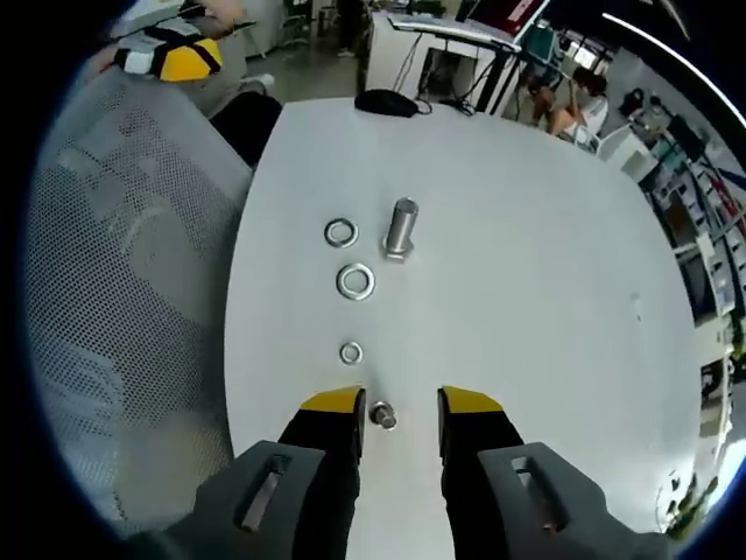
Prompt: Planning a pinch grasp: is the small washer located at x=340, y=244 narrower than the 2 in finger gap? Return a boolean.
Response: True

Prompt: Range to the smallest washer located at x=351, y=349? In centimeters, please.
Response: 20.3 cm

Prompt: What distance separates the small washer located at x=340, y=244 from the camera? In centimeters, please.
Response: 24.2 cm

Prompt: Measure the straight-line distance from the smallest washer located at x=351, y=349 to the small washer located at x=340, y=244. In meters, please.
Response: 0.103 m

